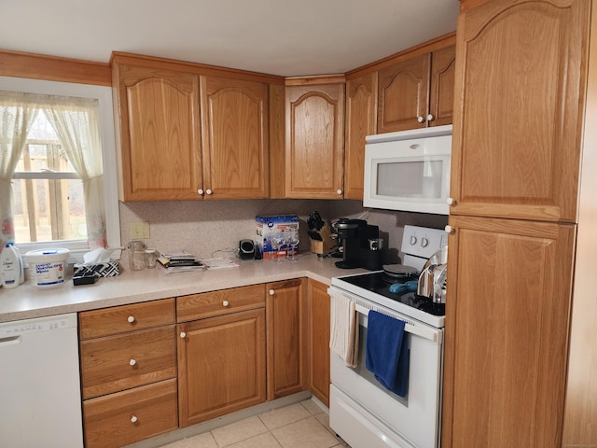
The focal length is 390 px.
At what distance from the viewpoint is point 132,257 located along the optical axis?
242 centimetres

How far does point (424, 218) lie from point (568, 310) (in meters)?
1.22

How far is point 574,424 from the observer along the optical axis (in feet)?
4.03

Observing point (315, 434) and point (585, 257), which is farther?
point (315, 434)

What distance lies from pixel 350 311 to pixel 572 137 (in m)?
1.18

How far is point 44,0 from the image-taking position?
1.48 metres

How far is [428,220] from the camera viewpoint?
2297 mm

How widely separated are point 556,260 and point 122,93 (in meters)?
2.14

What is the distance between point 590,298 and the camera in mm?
1203

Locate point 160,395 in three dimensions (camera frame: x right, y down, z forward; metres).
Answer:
(-0.73, 0.90, 2.05)

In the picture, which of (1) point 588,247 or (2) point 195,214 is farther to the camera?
(2) point 195,214

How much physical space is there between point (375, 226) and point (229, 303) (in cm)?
102

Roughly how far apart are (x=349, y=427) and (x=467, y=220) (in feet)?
4.12

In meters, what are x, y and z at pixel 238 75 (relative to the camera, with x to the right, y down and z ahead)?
(-0.37, -0.92, 2.40)

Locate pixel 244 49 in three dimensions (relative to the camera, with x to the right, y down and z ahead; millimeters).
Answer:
(-283, -917, 2047)

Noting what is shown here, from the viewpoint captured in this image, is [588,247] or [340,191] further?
[340,191]

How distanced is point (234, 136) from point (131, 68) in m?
0.67

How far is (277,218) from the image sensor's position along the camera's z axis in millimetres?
2764

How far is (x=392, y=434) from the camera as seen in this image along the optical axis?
5.68 ft

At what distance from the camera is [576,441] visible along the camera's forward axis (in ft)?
4.13

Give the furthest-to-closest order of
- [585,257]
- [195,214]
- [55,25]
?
[195,214]
[55,25]
[585,257]

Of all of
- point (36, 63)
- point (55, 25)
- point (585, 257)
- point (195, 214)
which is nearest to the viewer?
point (585, 257)

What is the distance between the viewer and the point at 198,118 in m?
2.31
